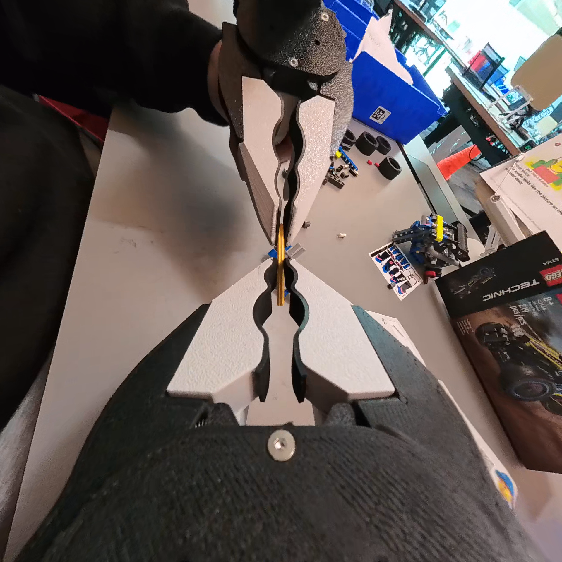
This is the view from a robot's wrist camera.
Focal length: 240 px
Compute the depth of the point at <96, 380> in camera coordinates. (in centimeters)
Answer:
I'd estimate 14.7 cm.
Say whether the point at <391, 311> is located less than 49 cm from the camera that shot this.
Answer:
yes
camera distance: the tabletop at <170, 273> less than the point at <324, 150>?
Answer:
no
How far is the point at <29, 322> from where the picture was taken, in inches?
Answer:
Somewhere near 5.9 in.
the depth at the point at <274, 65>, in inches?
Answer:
Roughly 5.9 in.
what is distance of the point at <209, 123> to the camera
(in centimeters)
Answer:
30.3 cm.
